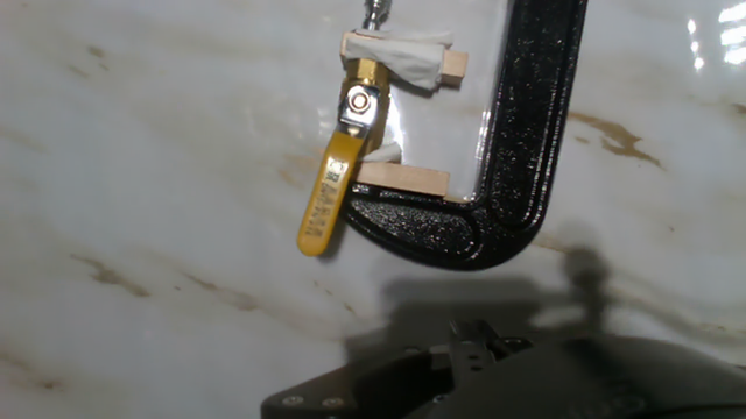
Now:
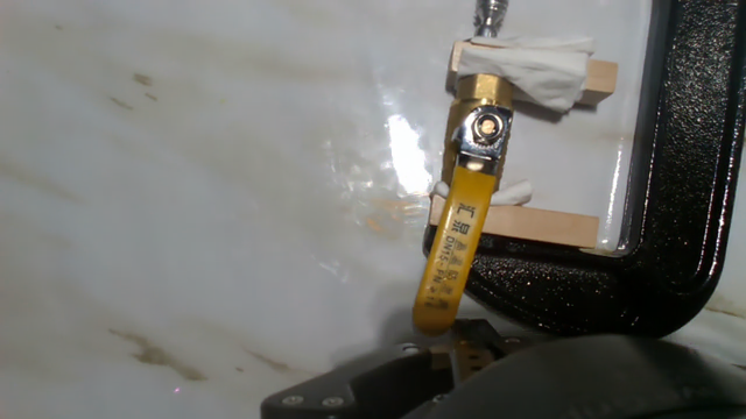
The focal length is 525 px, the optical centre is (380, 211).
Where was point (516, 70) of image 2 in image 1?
[388, 57]
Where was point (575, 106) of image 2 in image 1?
[441, 85]
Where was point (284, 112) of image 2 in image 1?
[213, 83]
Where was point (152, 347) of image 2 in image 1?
[106, 270]
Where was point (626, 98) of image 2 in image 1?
[483, 79]
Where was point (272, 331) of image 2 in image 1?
[202, 258]
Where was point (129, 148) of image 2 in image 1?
[85, 109]
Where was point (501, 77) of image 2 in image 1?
[378, 62]
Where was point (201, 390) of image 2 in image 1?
[146, 303]
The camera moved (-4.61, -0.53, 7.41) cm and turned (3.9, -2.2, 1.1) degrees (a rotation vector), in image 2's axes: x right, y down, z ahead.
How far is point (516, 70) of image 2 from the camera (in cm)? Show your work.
In image 1: (388, 57)
Lens distortion: small
With the camera's turn undone = (388, 57) rotated by (-3.9, 2.2, -1.1) degrees = (405, 95)
Disparity in x = 405 - 516 = -111 px
Pixels from centre = 405 - 380 = 25 px
Depth = (focal length * move right - pixels from centre * move ahead) / disparity = (525 * (-4.61) - 25 * 7.41) / (-111) = (-2420.25 - 185.25) / (-111) = -2605.5 / (-111) = 23.5 cm
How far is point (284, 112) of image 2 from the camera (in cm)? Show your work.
In image 1: (213, 83)
Lens distortion: small
With the camera's turn undone = (213, 83) rotated by (-3.9, 2.2, -1.1) degrees = (235, 124)
Disparity in x = 235 - 284 = -49 px
Pixels from centre = 235 - 380 = -145 px
Depth = (focal length * move right - pixels from centre * move ahead) / disparity = (525 * (-4.61) - (-145) * 7.41) / (-49) = (-2420.25 - (-1074.45)) / (-49) = -1345.8 / (-49) = 27.5 cm
